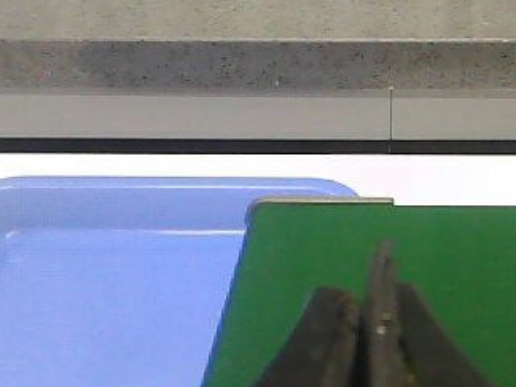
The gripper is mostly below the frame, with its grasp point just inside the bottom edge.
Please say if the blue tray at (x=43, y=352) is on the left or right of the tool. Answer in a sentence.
Relative to the end effector, the blue tray at (x=43, y=352) falls on the left.
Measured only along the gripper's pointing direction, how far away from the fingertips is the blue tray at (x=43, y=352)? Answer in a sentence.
Depth-wise, along the approach, the blue tray at (x=43, y=352) lies in front of the fingers by 259 mm.
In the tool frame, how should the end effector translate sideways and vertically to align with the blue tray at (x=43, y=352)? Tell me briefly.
Shift 163 mm left and 169 mm down.
